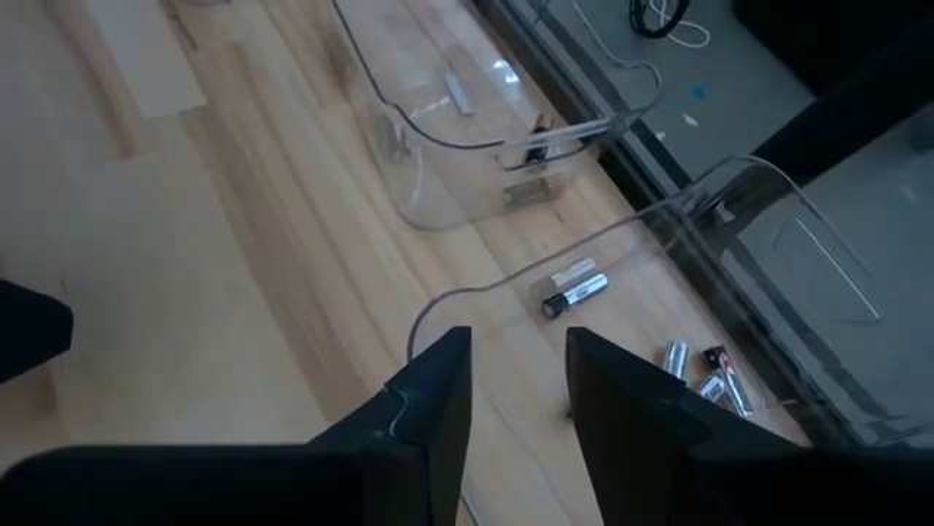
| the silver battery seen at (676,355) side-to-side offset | 13.0 cm right |
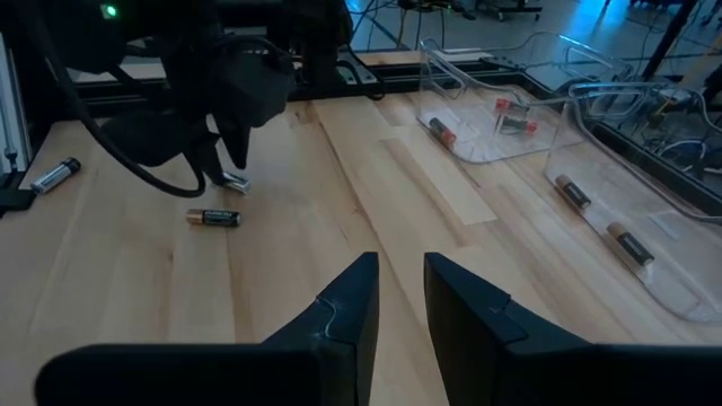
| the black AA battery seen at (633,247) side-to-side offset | 25.5 cm right |
